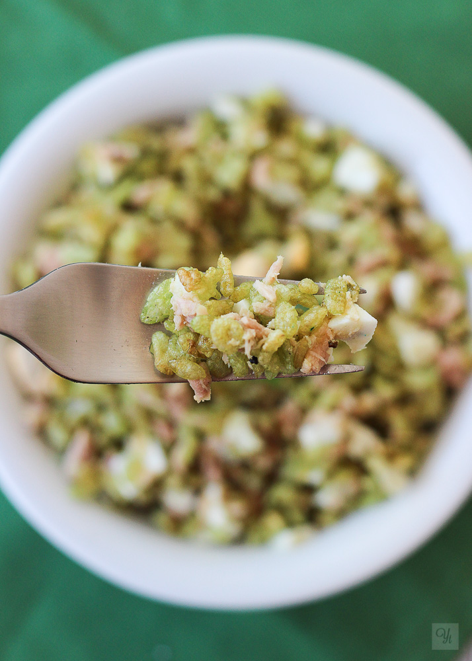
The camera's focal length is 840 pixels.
Determine whether the food on fork located at x=250, y=324 is wider than 1.5 cm. (yes/no)

Yes.

Estimate the food in bowl located at x=254, y=423's real width, not how big it looks in the image. I need it in centimetres.

12.9

what length is the food on fork located at x=250, y=324
I need it in centimetres.

4.6

Of the food on fork located at x=250, y=324 and the food in bowl located at x=254, y=423, which lies nearer to the camera?

food on fork

